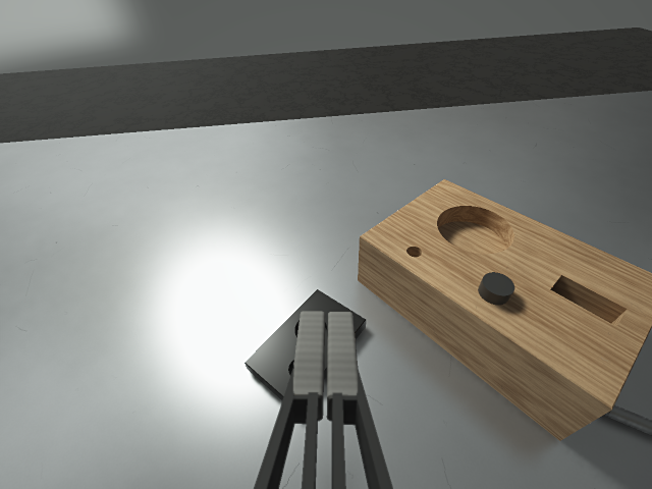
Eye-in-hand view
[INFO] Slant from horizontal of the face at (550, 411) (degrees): 90
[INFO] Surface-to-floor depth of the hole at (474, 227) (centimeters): 1.3
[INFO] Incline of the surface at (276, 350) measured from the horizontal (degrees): 0
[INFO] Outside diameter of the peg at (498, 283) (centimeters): 1.4
